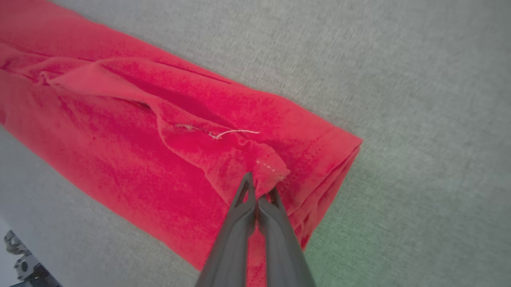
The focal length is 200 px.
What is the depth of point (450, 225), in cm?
11.4
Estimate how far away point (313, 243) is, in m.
0.13
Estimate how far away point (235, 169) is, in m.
0.12
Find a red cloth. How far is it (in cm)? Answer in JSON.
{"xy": [114, 109], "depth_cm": 15.6}
